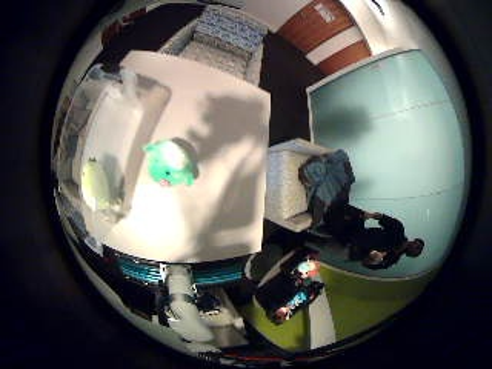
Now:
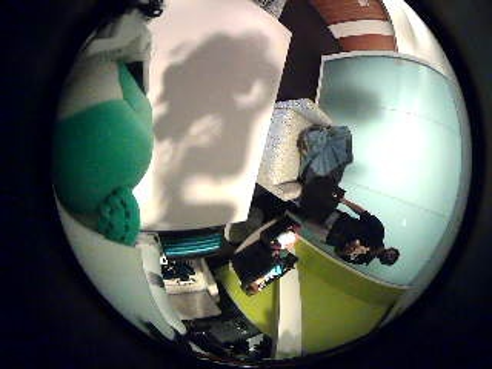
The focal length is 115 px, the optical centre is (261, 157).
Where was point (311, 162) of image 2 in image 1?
[315, 191]
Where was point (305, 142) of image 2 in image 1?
[305, 175]
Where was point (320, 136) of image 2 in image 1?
[317, 166]
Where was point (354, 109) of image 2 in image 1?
[346, 129]
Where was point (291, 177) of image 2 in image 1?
[300, 209]
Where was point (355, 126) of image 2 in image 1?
[351, 145]
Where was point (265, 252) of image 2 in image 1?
[287, 283]
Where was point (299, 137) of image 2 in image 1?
[299, 172]
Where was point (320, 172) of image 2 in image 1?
[327, 198]
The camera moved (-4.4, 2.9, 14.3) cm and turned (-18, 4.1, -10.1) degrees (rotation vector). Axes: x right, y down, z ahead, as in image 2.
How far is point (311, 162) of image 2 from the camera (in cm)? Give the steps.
Same point in image 1: (315, 191)
Lens distortion: too large to triangulate
Estimated depth ≈ 111.0 cm
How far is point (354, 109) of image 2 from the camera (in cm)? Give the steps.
Same point in image 1: (346, 129)
Lens distortion: too large to triangulate
Estimated depth ≈ 140.2 cm
